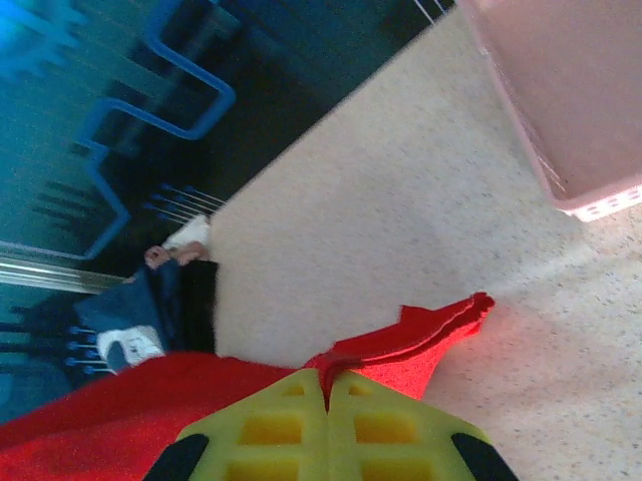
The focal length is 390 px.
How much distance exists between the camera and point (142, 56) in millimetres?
515

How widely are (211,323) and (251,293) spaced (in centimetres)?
11.3

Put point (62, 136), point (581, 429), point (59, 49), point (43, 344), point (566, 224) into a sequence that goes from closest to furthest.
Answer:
point (581, 429) < point (566, 224) < point (59, 49) < point (62, 136) < point (43, 344)

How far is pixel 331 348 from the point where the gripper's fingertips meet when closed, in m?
0.46

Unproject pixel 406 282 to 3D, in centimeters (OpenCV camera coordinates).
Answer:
(10.2, 4.6, 47.8)

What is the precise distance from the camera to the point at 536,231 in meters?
0.39

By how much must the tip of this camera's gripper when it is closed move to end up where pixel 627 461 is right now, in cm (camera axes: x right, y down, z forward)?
(23.6, 13.5, 21.1)

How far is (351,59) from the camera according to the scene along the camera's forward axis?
1.878 feet

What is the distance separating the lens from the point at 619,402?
315 mm

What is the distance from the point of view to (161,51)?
513 mm

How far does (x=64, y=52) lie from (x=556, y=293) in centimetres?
63.0

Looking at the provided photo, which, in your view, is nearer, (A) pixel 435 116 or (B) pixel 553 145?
(B) pixel 553 145

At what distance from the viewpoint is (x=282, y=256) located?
0.65 metres

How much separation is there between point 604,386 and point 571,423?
42 millimetres

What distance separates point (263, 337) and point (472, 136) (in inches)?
16.81

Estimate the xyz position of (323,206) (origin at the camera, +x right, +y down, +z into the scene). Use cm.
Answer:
(0.2, -5.8, 61.2)

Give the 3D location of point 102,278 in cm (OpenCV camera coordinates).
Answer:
(-55.6, 8.5, 98.8)

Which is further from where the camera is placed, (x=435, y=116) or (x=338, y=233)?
(x=338, y=233)

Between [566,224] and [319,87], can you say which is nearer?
[566,224]

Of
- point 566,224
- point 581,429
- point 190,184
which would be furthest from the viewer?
point 190,184

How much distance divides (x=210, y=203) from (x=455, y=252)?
540 mm

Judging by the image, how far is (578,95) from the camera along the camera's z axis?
39.0 centimetres

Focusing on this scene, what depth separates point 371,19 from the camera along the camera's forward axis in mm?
523

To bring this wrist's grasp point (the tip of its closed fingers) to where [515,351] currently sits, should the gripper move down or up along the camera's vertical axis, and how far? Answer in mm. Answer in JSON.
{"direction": "down", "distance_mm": 69}

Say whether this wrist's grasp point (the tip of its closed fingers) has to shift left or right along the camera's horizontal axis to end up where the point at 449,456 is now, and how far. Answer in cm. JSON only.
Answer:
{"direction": "right", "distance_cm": 1.7}

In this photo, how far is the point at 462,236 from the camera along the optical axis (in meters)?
0.44

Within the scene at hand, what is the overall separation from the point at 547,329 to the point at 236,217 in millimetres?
578
